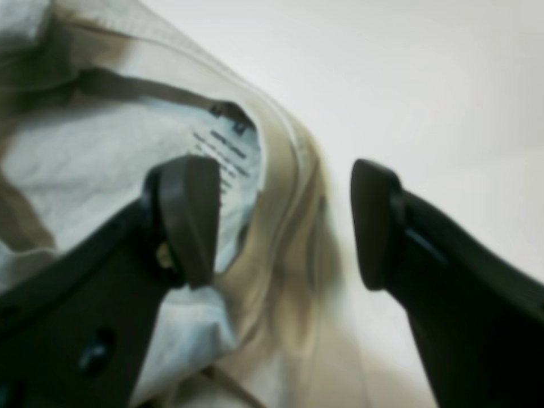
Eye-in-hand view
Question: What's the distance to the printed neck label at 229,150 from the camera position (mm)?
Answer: Around 130 mm.

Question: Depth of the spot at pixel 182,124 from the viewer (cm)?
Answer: I'd estimate 13.2 cm.

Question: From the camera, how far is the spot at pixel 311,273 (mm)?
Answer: Close to 136 mm.

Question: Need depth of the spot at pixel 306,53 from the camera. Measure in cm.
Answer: Close to 14.0 cm.

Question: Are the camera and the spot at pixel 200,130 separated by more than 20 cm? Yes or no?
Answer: No

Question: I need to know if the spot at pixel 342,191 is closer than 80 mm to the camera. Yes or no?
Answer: No

